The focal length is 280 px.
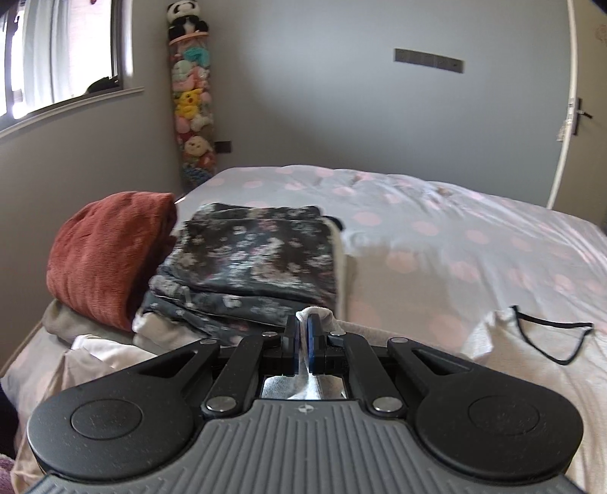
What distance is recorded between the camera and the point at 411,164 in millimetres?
1620

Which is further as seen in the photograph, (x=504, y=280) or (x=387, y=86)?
(x=387, y=86)

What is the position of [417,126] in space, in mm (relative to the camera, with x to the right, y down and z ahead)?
(684, -769, 1495)

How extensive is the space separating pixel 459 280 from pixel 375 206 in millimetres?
340

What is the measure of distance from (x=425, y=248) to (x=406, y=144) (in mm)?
1223

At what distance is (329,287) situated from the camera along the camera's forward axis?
35.5cm

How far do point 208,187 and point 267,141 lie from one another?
1014 mm

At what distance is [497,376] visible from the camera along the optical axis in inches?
2.40

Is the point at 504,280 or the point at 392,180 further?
the point at 392,180

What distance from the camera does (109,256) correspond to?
0.324 metres

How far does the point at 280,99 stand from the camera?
5.306 ft

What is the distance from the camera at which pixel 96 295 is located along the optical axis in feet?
0.997

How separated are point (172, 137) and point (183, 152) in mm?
135

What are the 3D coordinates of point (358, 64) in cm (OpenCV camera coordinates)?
(32.2, -112.5, 138.9)

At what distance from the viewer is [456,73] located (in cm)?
125.0

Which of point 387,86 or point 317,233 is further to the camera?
point 387,86

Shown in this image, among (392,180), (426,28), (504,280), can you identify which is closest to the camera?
(504,280)

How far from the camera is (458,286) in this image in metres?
0.493

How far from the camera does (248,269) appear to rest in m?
0.332

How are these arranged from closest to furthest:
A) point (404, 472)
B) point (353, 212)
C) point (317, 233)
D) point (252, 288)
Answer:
1. point (404, 472)
2. point (252, 288)
3. point (317, 233)
4. point (353, 212)

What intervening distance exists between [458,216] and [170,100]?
181.0 centimetres

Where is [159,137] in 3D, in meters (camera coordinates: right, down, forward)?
(-0.925, -0.739, 1.530)

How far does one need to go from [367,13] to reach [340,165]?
1.025 metres
